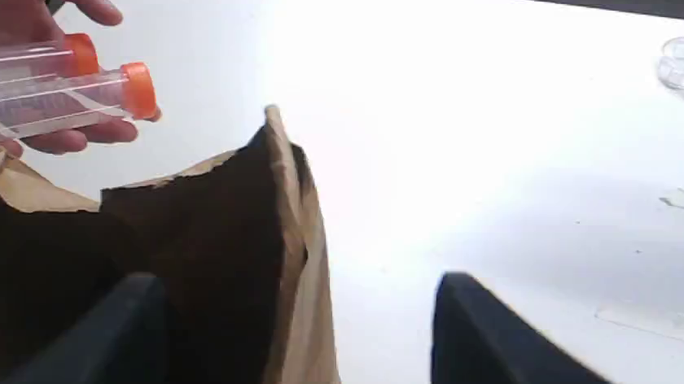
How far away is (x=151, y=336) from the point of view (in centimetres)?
10.7

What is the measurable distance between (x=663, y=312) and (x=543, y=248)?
0.289 feet

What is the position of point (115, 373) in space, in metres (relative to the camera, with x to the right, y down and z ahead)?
(-0.027, 0.022, 0.089)

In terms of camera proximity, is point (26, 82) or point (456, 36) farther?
point (456, 36)

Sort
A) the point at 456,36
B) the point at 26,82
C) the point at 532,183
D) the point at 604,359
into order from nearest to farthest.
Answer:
the point at 26,82 < the point at 604,359 < the point at 532,183 < the point at 456,36

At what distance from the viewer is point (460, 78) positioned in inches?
27.51

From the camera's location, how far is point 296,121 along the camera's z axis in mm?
679

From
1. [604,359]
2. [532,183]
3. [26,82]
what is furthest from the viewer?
[532,183]

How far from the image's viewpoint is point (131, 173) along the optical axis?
65.4 cm

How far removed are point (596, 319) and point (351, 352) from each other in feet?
0.557

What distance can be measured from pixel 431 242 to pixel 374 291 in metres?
0.062

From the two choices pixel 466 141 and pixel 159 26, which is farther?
pixel 159 26

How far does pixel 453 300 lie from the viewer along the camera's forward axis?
4.35 inches

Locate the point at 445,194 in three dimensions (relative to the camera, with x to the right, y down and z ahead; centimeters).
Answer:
(8.5, 0.2, 60.9)

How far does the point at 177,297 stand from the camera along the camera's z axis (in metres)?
0.361

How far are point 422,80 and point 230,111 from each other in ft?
0.608

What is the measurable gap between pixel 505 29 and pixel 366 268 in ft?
1.028

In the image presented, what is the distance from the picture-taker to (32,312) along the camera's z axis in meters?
0.366

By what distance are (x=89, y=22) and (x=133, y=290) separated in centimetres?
78.0

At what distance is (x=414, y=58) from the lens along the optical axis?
723mm

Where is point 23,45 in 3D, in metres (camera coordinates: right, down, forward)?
(-0.162, -0.074, 0.362)

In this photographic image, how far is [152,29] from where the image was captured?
795 millimetres

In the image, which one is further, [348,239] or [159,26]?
[159,26]
